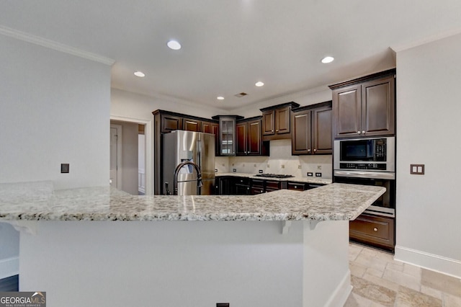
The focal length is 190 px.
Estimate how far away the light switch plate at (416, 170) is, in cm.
219.7
